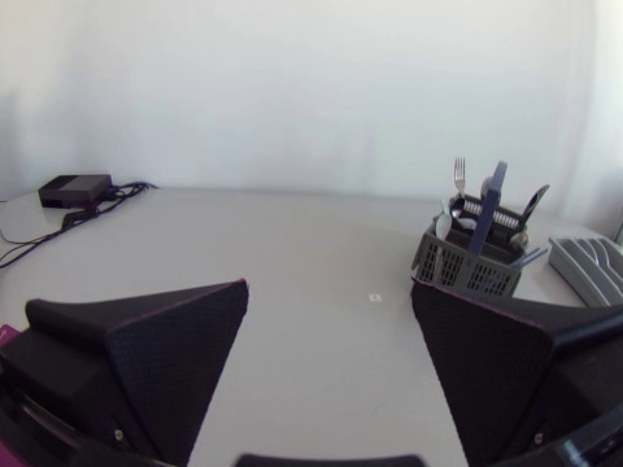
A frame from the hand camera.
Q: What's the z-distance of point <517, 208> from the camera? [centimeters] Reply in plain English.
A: The distance between the lens and point <517, 208> is 79.3 cm.
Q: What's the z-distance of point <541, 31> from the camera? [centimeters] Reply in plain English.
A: The distance between the lens and point <541, 31> is 50.0 cm.
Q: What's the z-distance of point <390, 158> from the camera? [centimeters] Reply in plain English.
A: The distance between the lens and point <390, 158> is 72.5 cm.
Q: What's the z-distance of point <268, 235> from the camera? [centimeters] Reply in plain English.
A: The distance between the lens and point <268, 235> is 58.1 cm.
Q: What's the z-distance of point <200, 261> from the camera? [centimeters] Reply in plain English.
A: The distance between the lens and point <200, 261> is 49.2 cm.
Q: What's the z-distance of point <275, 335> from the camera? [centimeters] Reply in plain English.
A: The distance between the lens and point <275, 335> is 37.3 cm.
